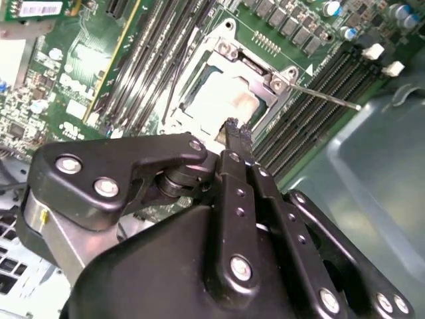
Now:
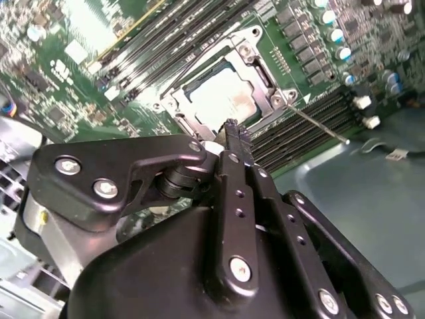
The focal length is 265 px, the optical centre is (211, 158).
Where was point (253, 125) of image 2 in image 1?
[262, 119]
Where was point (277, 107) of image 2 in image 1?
[281, 91]
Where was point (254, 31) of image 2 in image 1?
[227, 25]
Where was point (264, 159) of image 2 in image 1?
[288, 148]
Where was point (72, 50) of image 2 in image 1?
[72, 109]
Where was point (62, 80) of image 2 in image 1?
[74, 138]
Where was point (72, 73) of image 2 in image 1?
[80, 129]
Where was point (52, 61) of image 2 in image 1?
[61, 125]
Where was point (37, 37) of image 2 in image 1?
[40, 109]
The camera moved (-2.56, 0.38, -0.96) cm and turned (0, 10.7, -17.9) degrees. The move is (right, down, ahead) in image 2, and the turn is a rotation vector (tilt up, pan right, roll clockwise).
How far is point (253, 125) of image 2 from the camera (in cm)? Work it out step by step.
Match in image 1: (262, 119)
Lens distortion: small
Corrected for the turn = (262, 119) rotated by (0, -10.7, 17.9) degrees = (222, 129)
Shift in x = 222 − 253 = -31 px
Pixels from centre = 222 − 211 = 11 px
Depth = (focal length × move right − pixels from centre × move ahead) / shift = (265 × (-2.56) − 11 × (-0.96)) / (-31) = (-678.4 − (-10.56)) / (-31) = -667.84 / (-31) = 21.5 cm
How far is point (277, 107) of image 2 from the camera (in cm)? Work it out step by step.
Match in image 1: (281, 91)
Lens distortion: small
Corrected for the turn = (281, 91) rotated by (0, -10.7, 17.9) degrees = (247, 110)
Shift in x = 247 − 277 = -30 px
Pixels from centre = 247 − 211 = 36 px
Depth = (focal length × move right − pixels from centre × move ahead) / shift = (265 × (-2.56) − 36 × (-0.96)) / (-30) = (-678.4 − (-34.56)) / (-30) = -643.84 / (-30) = 21.5 cm
